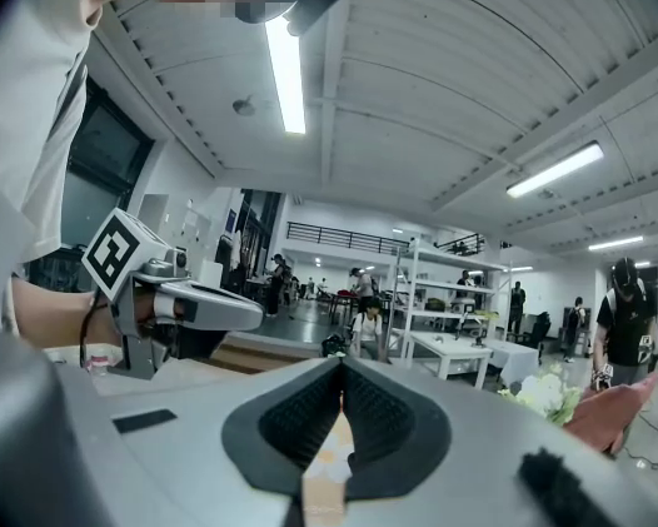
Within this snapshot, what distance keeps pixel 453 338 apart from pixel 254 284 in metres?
3.875

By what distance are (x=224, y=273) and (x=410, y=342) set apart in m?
3.086

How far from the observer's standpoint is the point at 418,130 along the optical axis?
163.4cm

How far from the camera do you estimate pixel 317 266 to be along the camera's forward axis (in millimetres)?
4795

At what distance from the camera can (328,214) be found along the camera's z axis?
4.560m

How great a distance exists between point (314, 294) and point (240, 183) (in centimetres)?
309.6

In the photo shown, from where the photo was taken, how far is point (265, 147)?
2322 mm

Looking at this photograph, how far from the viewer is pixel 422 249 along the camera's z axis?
2370 millimetres

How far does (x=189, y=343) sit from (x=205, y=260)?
109.78 inches

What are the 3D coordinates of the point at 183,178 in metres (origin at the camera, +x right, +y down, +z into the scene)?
(-2.086, -1.191, 2.215)

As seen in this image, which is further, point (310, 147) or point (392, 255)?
point (392, 255)

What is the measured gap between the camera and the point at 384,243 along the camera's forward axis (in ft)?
14.871

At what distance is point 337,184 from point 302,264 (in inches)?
94.99

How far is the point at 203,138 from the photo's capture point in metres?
2.157

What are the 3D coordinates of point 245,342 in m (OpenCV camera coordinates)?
(-1.260, 1.171, 2.611)

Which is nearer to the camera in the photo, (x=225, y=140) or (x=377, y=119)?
(x=377, y=119)

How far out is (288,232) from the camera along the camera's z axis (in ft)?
15.079

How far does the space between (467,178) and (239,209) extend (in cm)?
437.5

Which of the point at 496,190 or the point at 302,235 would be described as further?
the point at 302,235

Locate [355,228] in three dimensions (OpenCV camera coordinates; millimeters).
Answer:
(659, -869, 4552)

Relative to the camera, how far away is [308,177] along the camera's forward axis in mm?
2969

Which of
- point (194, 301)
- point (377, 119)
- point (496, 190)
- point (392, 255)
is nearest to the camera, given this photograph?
point (194, 301)

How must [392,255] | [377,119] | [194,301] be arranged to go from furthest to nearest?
[392,255], [377,119], [194,301]
